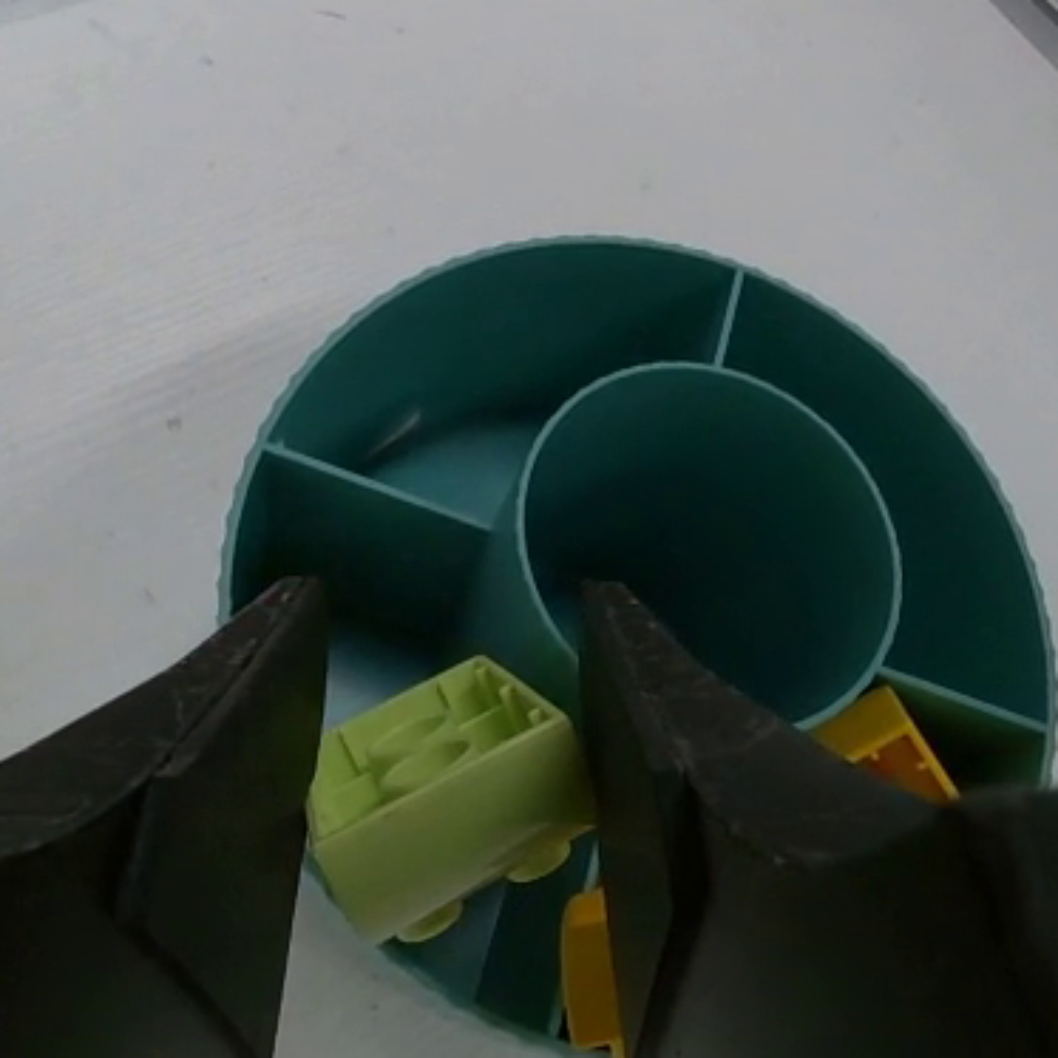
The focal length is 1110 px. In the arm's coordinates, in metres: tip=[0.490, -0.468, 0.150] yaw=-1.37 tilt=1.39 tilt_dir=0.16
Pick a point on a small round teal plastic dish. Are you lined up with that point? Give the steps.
Small round teal plastic dish: pixel (724, 489)
Going straight down, the gripper lands at: (364, 807)
Offset right in the picture: about 0.056 m
Offset up in the picture: about 0.039 m
Picture right, in the arm's axes = (cos(yaw), sin(yaw)) = (cos(-1.37), sin(-1.37)) = (0.199, -0.980)
Picture up, in the arm's axes = (-sin(yaw), cos(yaw)) = (0.980, 0.199)
Move = offset right * picture right + offset up * picture up = 0.056 * (0.199, -0.980) + 0.039 * (0.980, 0.199) = (0.049, -0.047) m
Target = tip + move = (0.490, -0.468) + (0.049, -0.047) = (0.539, -0.515) m
Length of the move = sqrt(0.049^2 + (-0.047)^2) = 0.068 m
Lined up (within 0.02 m)? 0.068 >= 0.02, so no
